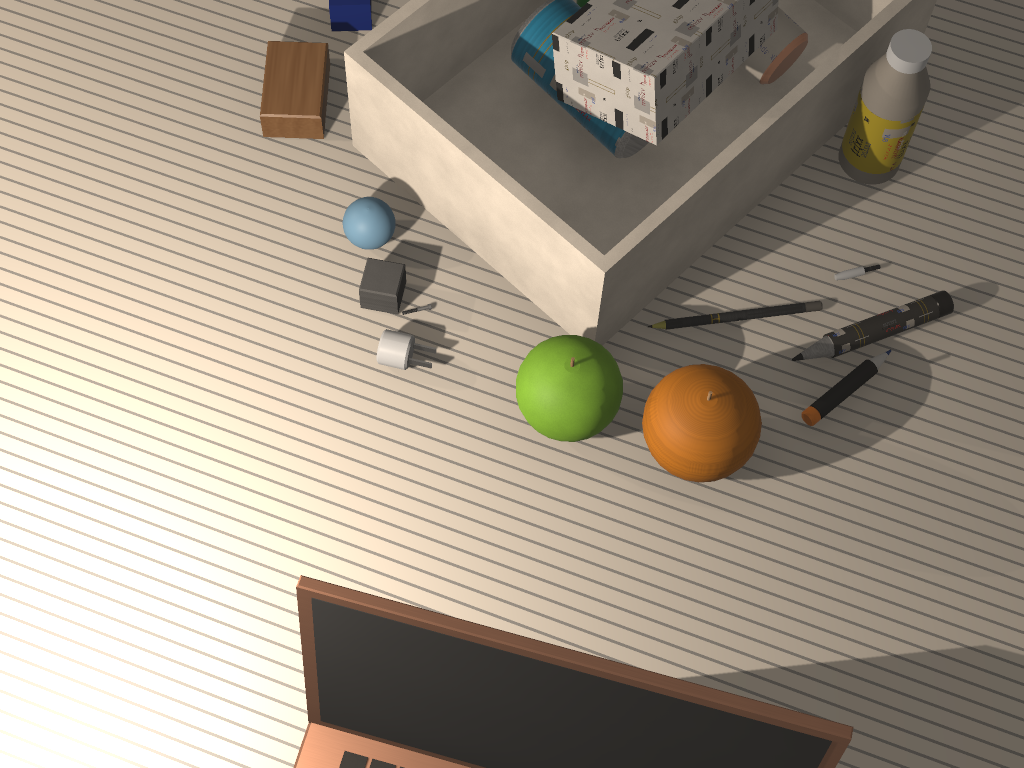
With the spot at pixel <450, 736> set to zero depth, the plug seen at <855, 272> sits at 0.22 metres.
The plug seen at <855, 272> and the block seen at <295, 90> sit about 0.45 metres from each other.
The direct distance between the charger seen at <400, 350> and the bottle seen at <887, 109> works out to 0.40 metres.
The distance from the spot at pixel <490, 198> to the spot at pixel <738, 76> is 0.28 metres.
The actual distance between the spot at pixel <806, 28> and the spot at pixel <807, 43> is close to 0.05 metres.
